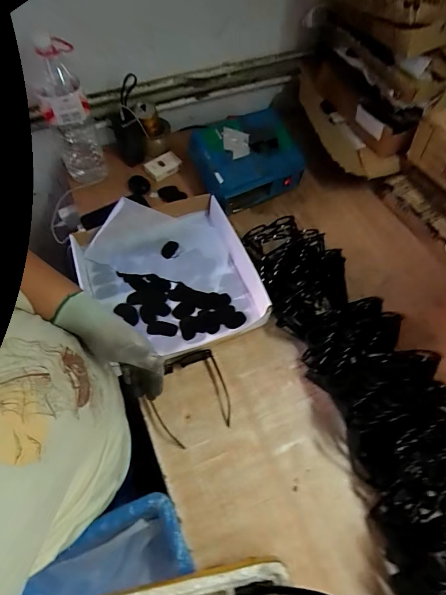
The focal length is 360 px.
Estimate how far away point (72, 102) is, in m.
0.761
